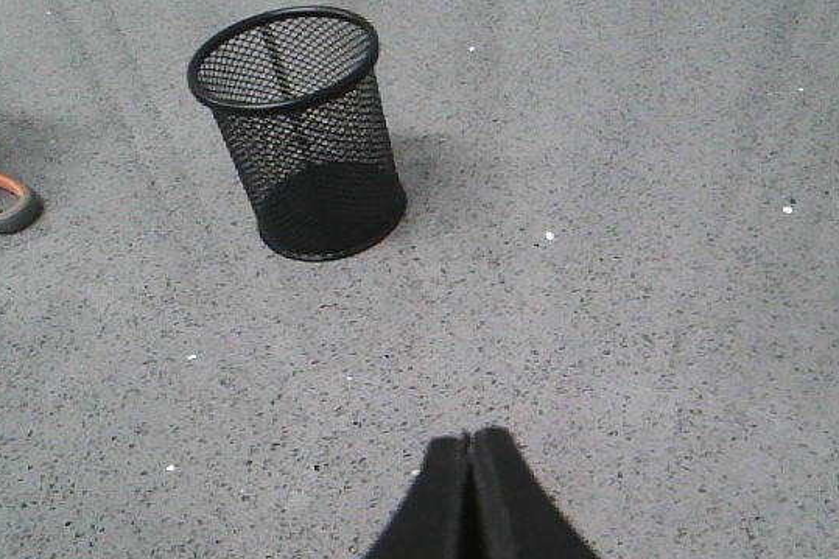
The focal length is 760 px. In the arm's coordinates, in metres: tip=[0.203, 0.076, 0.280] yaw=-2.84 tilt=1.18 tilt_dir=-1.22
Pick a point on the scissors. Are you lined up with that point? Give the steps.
Scissors: at (11, 220)
Spot straight below the gripper: below the image
Offset right in the image ≈ -0.274 m
Offset up in the image ≈ 0.281 m
Image right, in the arm's axes = (cos(yaw), sin(yaw)) = (cos(-2.84), sin(-2.84)) = (-0.955, -0.297)
Image up, in the arm's axes = (-sin(yaw), cos(yaw)) = (0.297, -0.955)
Move = offset right * image right + offset up * image up = -0.274 * (-0.955, -0.297) + 0.281 * (0.297, -0.955) = (0.345, -0.187) m
New position = tip + move = (0.203, 0.076) + (0.345, -0.187) = (0.548, -0.111) m
Distance to move = sqrt(0.345^2 + (-0.187)^2) = 0.392 m
Lined up (within 0.02 m)? 0.392 >= 0.02, so no
